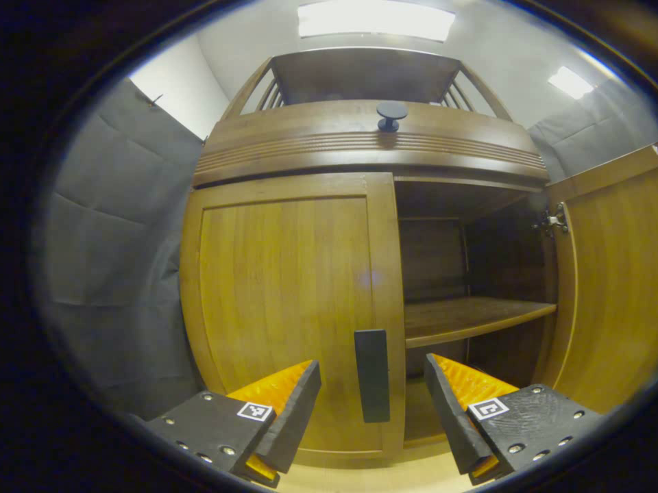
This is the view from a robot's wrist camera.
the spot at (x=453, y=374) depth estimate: 87 millimeters
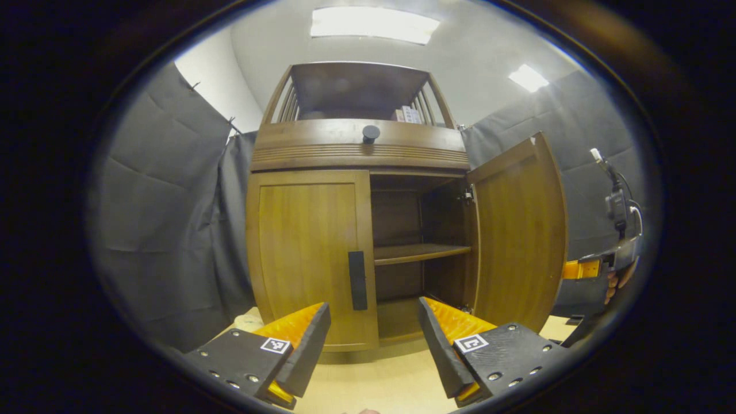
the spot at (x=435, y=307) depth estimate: 111 millimeters
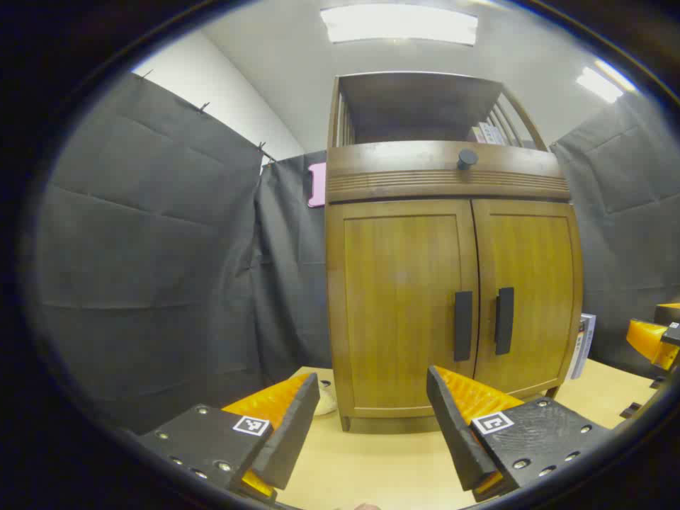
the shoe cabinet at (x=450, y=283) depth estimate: 259 millimeters
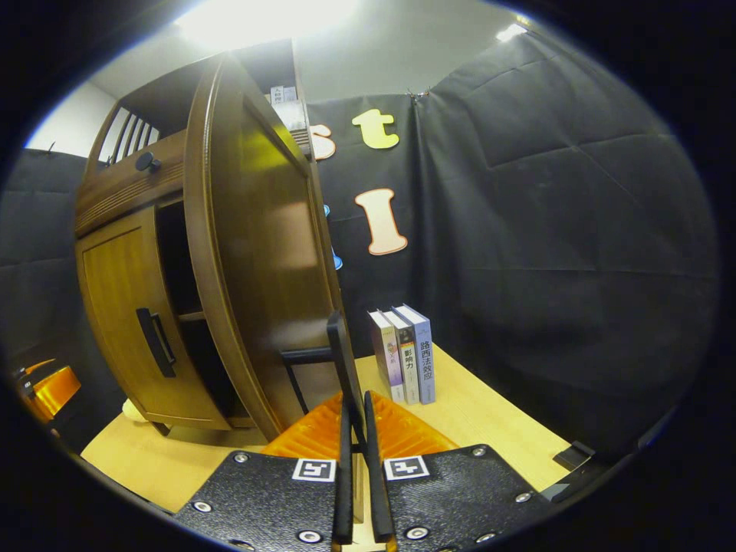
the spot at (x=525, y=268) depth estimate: 587 millimeters
